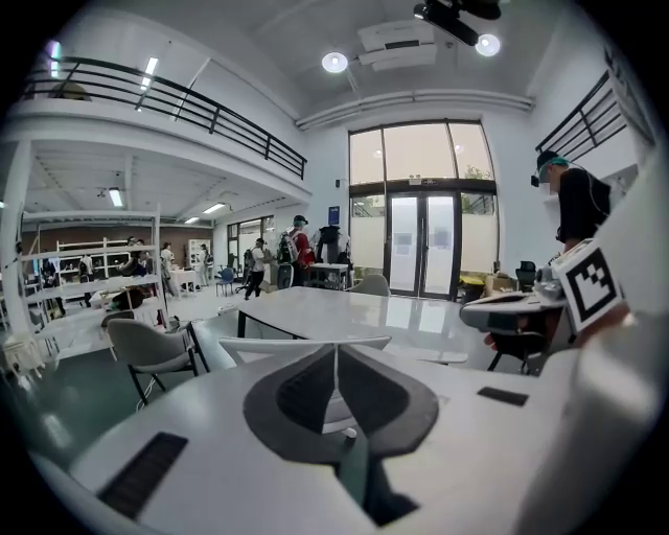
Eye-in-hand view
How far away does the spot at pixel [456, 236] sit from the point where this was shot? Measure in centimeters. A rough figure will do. 291 cm
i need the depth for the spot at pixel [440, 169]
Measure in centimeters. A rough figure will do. 286 cm
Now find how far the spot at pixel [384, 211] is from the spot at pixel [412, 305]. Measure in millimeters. 3116 mm
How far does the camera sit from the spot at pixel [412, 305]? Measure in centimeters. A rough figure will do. 92 cm
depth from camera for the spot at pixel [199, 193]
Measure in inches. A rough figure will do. 119 in
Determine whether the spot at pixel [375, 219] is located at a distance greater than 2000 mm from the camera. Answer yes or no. yes
